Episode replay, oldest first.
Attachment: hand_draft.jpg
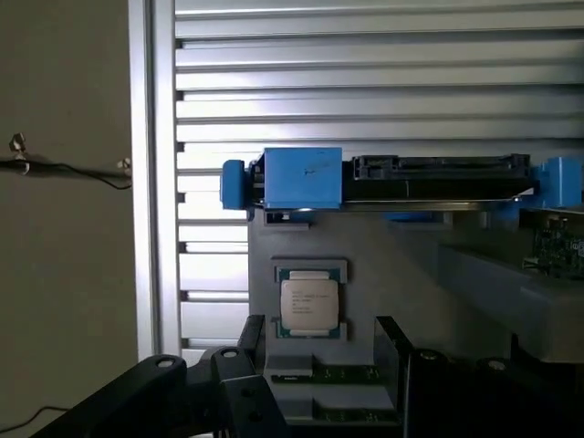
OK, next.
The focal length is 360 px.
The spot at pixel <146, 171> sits 276 mm from the camera.
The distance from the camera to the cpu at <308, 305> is 256 mm.
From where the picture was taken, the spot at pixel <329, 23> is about 265 mm away.
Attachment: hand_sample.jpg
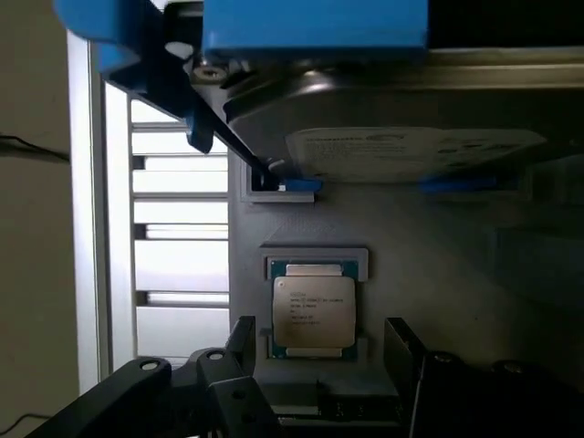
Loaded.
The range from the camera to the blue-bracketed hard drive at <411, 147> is 89 mm.
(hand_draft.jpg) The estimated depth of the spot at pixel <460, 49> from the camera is 261 mm.
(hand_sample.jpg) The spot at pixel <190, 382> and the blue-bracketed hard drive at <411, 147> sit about 85 mm from each other.
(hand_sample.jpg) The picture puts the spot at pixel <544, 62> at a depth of 46 mm.
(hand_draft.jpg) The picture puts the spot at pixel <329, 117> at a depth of 271 mm.
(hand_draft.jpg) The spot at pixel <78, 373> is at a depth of 1153 mm.
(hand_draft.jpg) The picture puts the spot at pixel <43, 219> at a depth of 1134 mm.
